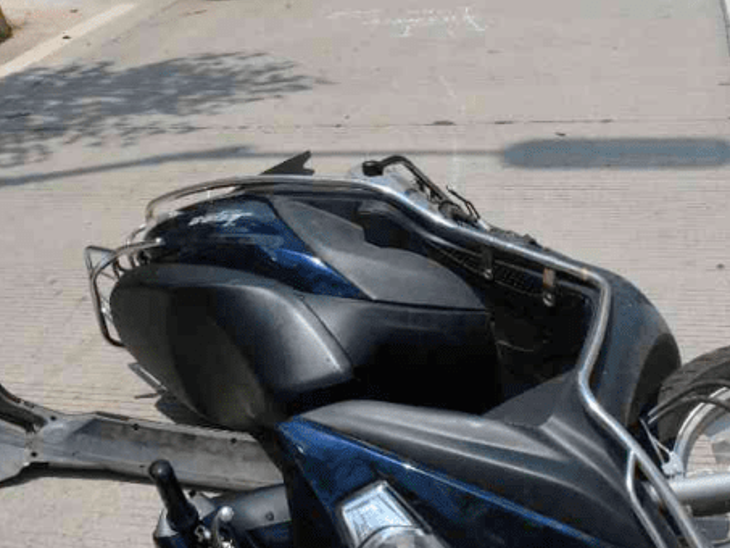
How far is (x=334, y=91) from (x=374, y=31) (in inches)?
58.7

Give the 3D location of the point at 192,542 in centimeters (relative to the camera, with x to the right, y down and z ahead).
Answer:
(-33, 52, 294)

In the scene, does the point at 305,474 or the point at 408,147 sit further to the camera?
the point at 408,147

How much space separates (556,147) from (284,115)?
1.47 meters

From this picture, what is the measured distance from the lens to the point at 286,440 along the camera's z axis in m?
2.90

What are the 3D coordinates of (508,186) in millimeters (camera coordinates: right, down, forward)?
(558, -346, 5995)

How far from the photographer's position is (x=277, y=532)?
10.0 feet

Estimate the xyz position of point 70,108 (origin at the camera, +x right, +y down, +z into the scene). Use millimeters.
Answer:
(-1551, -868, 7841)

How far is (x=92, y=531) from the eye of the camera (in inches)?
144

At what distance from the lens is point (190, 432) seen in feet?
12.4

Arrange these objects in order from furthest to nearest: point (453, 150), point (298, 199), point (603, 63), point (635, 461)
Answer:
1. point (603, 63)
2. point (453, 150)
3. point (298, 199)
4. point (635, 461)

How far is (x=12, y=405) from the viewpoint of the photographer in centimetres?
402

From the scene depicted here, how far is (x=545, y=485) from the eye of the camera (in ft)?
8.94

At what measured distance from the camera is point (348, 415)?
2873 millimetres

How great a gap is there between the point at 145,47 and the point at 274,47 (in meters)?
0.89

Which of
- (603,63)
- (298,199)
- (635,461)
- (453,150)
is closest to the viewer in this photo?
(635,461)

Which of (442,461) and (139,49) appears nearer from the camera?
(442,461)

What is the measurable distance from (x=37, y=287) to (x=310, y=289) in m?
2.31

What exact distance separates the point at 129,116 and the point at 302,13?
263 cm

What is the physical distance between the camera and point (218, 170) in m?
6.37

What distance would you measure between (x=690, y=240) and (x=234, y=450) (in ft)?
7.42

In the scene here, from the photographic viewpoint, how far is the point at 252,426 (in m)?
3.34

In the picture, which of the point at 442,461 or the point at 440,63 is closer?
the point at 442,461
